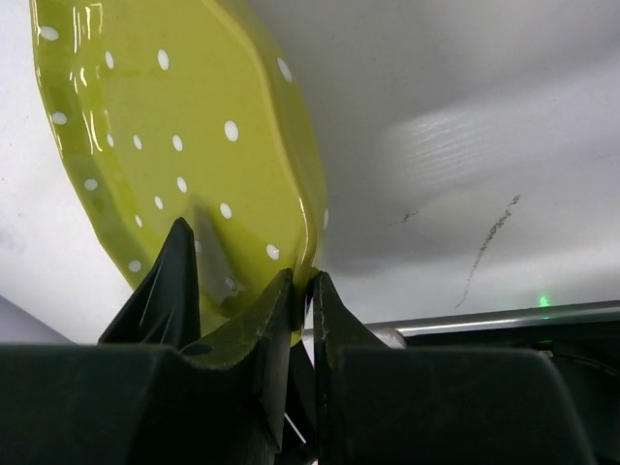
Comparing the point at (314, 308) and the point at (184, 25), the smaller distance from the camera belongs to the point at (314, 308).
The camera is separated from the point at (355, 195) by 21.7 centimetres.
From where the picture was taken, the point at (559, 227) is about 18.4 centimetres away.
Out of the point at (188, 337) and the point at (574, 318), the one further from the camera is the point at (574, 318).
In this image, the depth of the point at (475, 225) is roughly 20.1 centimetres.
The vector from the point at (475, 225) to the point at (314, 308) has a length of 13.3 centimetres.
